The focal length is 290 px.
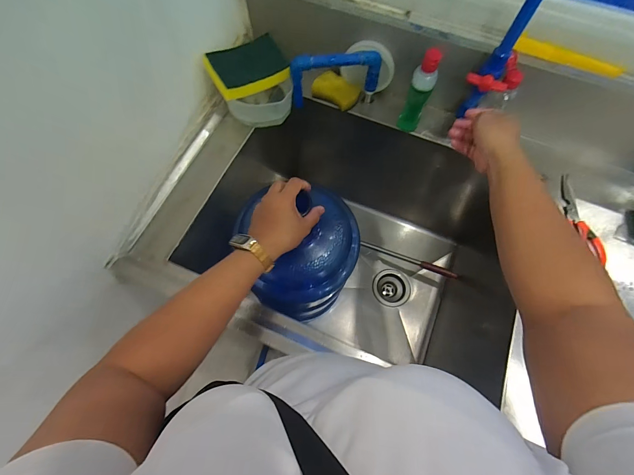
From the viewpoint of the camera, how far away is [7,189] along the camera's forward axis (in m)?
0.311

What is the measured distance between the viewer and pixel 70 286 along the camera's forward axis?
447mm

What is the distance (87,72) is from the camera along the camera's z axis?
406 mm

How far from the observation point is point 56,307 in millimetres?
433

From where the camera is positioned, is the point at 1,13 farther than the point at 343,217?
No

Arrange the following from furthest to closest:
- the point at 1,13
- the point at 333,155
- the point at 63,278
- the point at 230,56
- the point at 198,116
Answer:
the point at 333,155, the point at 198,116, the point at 230,56, the point at 63,278, the point at 1,13

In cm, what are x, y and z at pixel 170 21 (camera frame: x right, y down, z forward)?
(-26.1, -38.4, 52.3)

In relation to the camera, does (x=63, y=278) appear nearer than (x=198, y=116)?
Yes

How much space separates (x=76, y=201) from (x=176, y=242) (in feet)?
0.525

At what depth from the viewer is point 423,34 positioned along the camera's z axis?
0.533m

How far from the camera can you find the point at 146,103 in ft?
1.696

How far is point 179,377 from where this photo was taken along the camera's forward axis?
31.2 centimetres

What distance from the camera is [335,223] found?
1.797ft

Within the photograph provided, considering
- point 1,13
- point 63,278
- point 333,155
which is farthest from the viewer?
point 333,155

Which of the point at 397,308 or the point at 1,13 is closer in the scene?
the point at 1,13

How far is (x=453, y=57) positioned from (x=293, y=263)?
505 mm

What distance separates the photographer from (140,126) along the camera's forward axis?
0.512 metres

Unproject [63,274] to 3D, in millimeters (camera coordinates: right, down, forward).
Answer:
(-370, 54, 428)

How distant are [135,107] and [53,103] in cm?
14.9

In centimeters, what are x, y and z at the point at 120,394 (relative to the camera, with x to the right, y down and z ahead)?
(-17.5, 14.0, 26.2)

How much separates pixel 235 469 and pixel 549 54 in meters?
0.733

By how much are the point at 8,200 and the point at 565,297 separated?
23.02 inches

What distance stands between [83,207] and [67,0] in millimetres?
262
